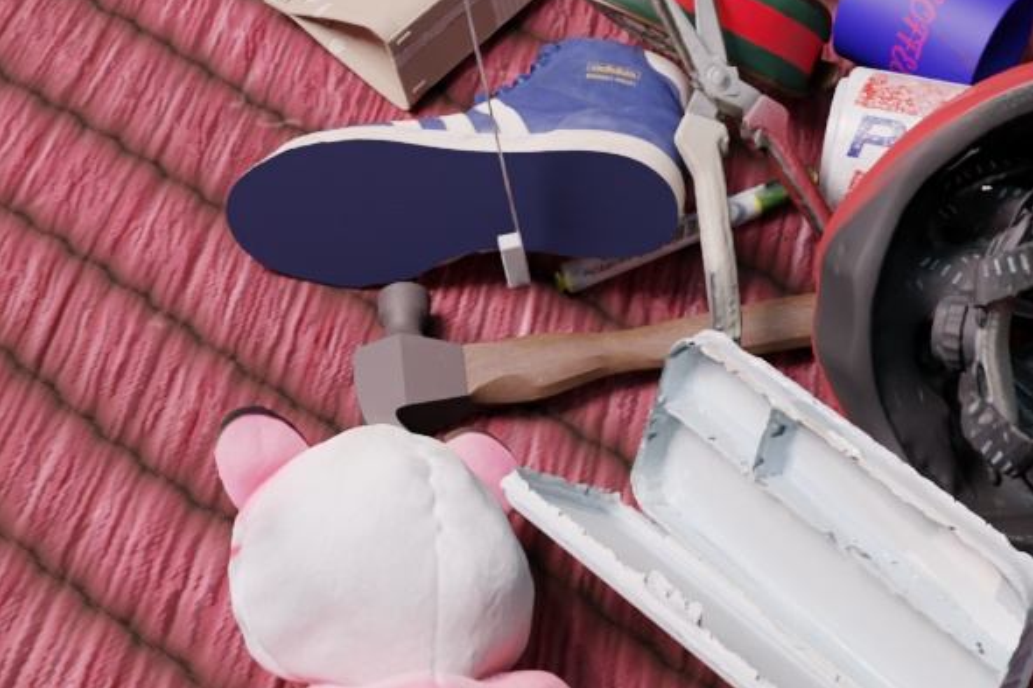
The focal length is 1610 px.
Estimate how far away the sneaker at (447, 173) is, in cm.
81.4
